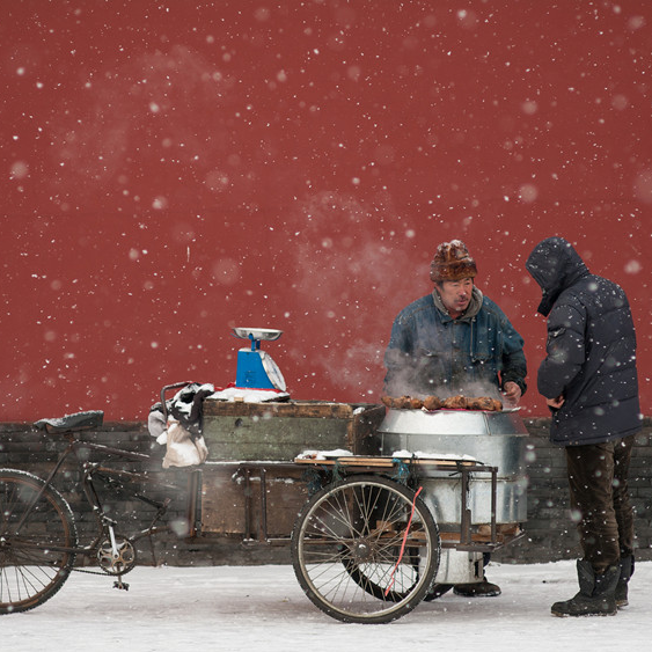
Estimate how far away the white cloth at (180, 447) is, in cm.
1300.8
